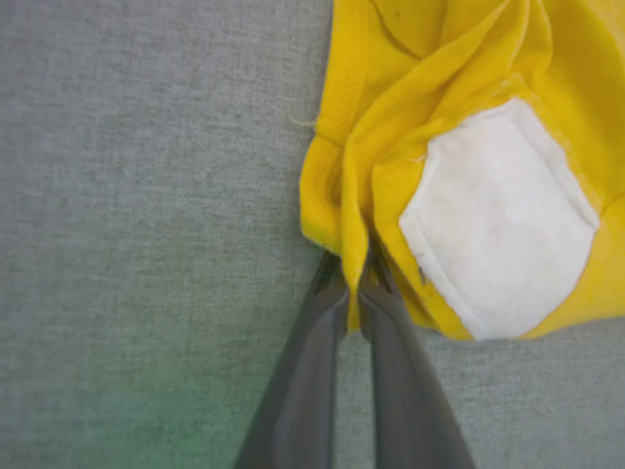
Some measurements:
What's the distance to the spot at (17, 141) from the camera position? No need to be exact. It's about 9 cm away.
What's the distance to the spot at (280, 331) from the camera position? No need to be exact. It's about 9 cm away.
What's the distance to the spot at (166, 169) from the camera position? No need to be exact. It's about 9 cm away.
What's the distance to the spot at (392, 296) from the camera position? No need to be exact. It's about 8 cm away.
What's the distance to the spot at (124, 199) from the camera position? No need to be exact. It's about 9 cm away.
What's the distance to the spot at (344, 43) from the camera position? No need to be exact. It's about 10 cm away.
